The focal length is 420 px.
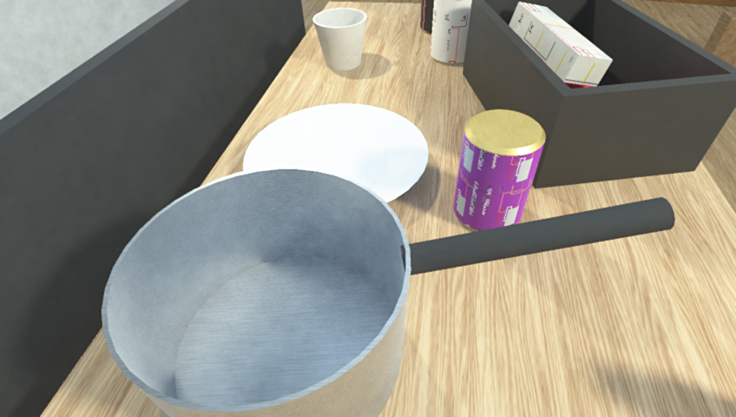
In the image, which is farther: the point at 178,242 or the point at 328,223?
the point at 328,223

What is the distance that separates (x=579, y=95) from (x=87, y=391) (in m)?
0.511

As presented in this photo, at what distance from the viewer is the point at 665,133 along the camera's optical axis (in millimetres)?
461

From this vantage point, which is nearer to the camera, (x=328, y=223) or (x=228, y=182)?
(x=228, y=182)

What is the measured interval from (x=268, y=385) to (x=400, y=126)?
0.364m

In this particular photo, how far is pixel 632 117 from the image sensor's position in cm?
44.1

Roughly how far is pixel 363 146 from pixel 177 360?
0.335 meters

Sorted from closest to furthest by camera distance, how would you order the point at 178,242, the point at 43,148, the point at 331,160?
the point at 178,242 < the point at 43,148 < the point at 331,160

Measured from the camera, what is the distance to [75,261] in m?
0.434

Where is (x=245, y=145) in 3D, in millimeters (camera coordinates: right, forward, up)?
(-170, 581, 87)

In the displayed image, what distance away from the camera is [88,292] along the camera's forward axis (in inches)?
17.91

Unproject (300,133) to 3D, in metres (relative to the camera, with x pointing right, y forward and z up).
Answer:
(-0.093, 0.580, 0.104)

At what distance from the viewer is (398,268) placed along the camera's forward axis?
12.72 inches

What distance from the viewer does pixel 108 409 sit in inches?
12.91

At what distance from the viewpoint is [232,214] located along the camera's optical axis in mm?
370

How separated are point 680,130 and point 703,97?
0.040 metres

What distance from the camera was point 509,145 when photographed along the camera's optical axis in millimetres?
374

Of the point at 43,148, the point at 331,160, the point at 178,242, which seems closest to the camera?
the point at 178,242

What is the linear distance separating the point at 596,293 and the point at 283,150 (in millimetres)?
395

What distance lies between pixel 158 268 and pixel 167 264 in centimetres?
1.1

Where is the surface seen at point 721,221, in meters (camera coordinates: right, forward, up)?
(0.376, 0.447, -0.014)

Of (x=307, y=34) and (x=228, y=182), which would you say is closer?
(x=228, y=182)

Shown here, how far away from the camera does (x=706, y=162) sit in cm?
183.5
